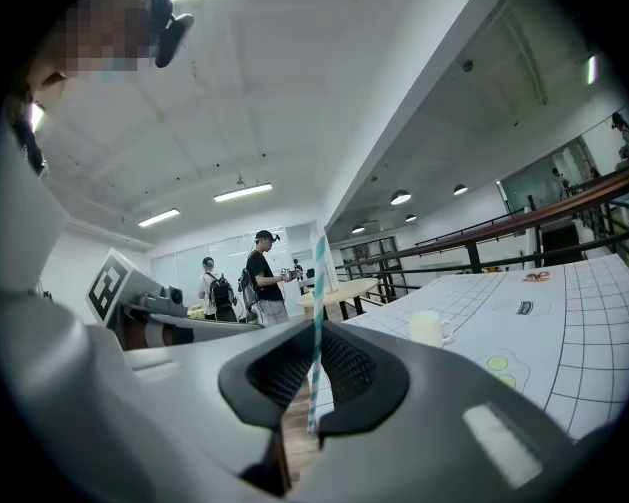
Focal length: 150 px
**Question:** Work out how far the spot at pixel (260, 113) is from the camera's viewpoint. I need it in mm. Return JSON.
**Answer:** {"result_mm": 1929}

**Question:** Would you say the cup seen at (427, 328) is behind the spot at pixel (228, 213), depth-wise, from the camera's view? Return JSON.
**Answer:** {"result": false}

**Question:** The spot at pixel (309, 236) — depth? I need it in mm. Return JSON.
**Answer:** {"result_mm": 4333}

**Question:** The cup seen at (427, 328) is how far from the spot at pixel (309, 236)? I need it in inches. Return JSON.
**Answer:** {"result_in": 161.7}

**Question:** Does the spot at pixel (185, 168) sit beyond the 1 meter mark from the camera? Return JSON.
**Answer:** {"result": true}

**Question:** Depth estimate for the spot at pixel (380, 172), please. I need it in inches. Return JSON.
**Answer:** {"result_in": 155.6}

